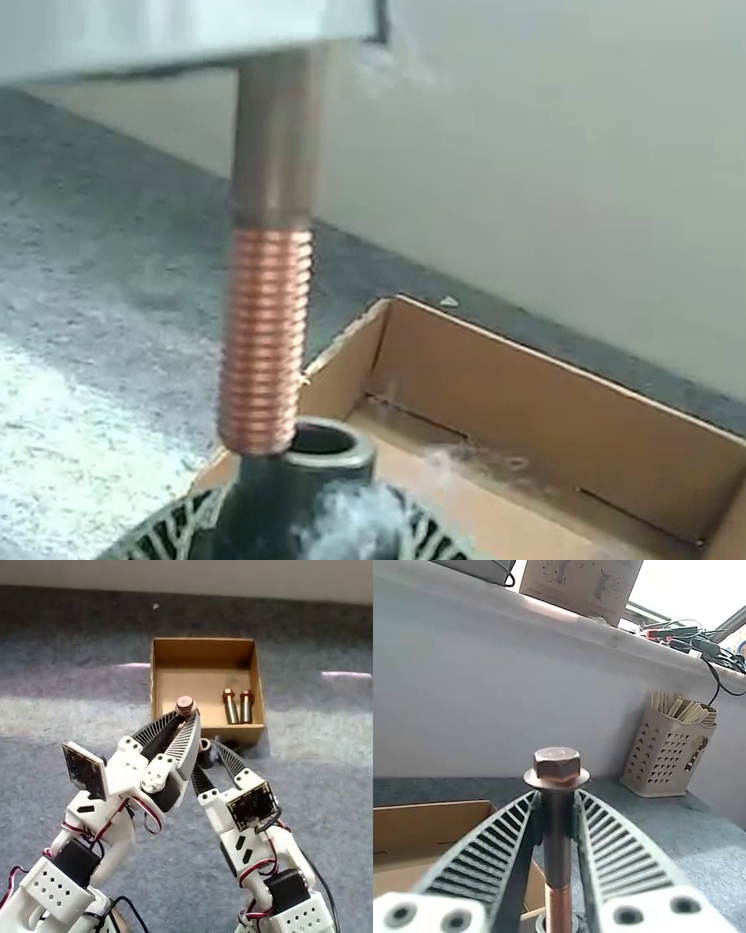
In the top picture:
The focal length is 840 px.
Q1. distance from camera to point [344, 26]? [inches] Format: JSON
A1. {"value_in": 3.4}

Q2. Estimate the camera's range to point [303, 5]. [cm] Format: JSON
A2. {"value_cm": 8.0}

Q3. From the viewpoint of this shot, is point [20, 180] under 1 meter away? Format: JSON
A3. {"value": true}

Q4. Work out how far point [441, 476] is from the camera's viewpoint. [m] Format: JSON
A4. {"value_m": 0.337}

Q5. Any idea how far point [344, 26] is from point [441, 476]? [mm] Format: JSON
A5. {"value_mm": 272}

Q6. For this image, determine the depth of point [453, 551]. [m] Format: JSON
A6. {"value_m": 0.103}

